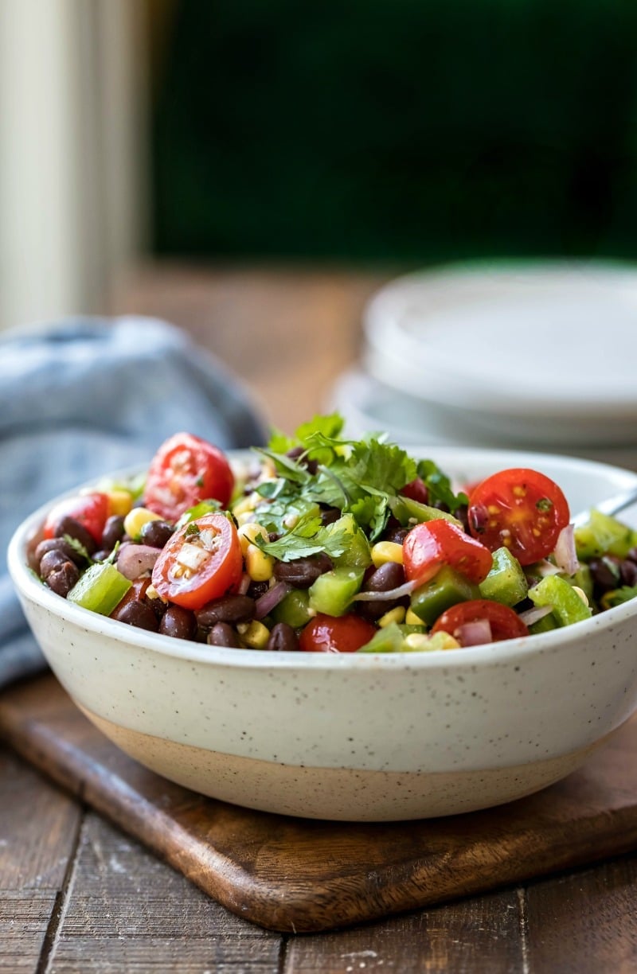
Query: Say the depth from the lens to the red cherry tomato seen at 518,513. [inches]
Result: 18in
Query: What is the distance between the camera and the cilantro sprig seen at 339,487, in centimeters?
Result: 47cm
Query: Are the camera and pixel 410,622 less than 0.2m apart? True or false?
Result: False
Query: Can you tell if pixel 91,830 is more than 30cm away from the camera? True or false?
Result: True
